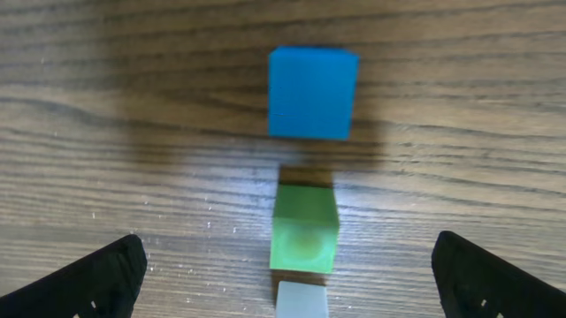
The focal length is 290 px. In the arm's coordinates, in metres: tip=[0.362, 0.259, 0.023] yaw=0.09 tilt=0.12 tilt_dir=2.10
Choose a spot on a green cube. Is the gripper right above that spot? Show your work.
Green cube: pixel (304, 230)
Where the gripper would land: (284, 229)
Offset right in the picture ≈ 0.007 m
Offset up in the picture ≈ -0.001 m
Picture right, in the arm's axes = (cos(yaw), sin(yaw)) = (cos(0.09), sin(0.09)) = (0.996, 0.090)
Picture up, in the arm's axes = (-sin(yaw), cos(yaw)) = (-0.090, 0.996)
Move = offset right × picture right + offset up × picture up = 0.007 × (0.996, 0.090) + (-0.001) × (-0.090, 0.996) = (0.007, 0.000) m
Target = tip + move = (0.362, 0.259) + (0.007, 0.000) = (0.369, 0.259) m
Length of the move = √(0.007² + 0.000²) = 0.007 m
Lined up (within 0.02 m)? 0.007 < 0.02, so yes
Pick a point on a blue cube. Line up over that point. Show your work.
Blue cube: pixel (313, 93)
Where the gripper would land: (284, 229)
Offset right in the picture ≈ 0.007 m
Offset up in the picture ≈ 0.052 m
Picture right, in the arm's axes = (cos(yaw), sin(yaw)) = (cos(0.09), sin(0.09)) = (0.996, 0.090)
Picture up, in the arm's axes = (-sin(yaw), cos(yaw)) = (-0.090, 0.996)
Move = offset right × picture right + offset up × picture up = 0.007 × (0.996, 0.090) + 0.052 × (-0.090, 0.996) = (0.002, 0.052) m
Target = tip + move = (0.362, 0.259) + (0.002, 0.052) = (0.364, 0.311) m
Length of the move = √(0.002² + 0.052²) = 0.052 m
Lined up already (within 0.02 m)? 0.052 ≥ 0.02, so no
